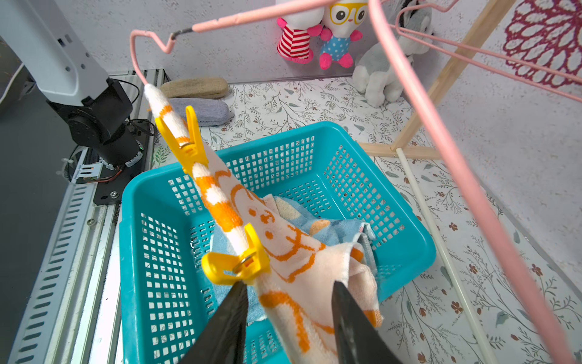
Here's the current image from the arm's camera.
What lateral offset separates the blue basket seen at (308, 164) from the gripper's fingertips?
Right: 4 cm.
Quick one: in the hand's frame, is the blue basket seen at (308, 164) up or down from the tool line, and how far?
Down: 8 cm.
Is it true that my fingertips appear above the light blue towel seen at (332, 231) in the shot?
No.
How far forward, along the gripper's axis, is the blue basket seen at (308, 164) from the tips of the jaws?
32 cm.
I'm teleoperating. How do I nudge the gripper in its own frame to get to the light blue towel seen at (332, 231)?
Right: 6 cm / down: 10 cm / forward: 16 cm.
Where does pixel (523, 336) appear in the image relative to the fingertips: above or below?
Below.
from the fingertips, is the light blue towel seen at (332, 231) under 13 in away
Yes.
